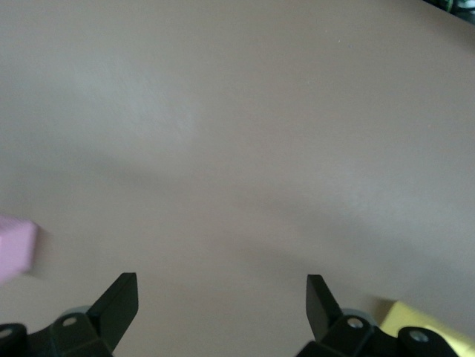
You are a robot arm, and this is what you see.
How far is the pink block from the end effector fingertips? -> 322 mm
